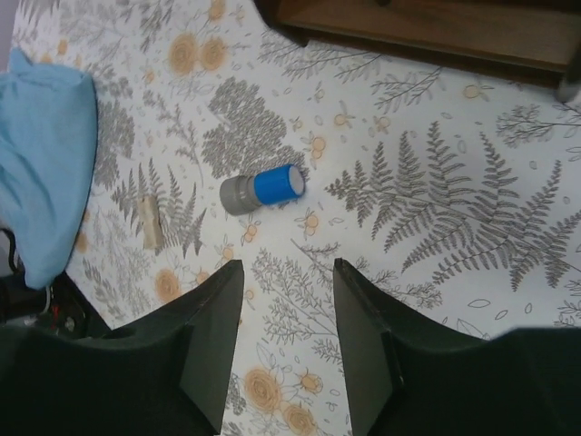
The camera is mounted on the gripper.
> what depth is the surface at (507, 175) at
211 mm
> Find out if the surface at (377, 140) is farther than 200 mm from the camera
Yes
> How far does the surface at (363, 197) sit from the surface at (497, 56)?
117 mm
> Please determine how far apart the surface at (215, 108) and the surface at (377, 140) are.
159 mm
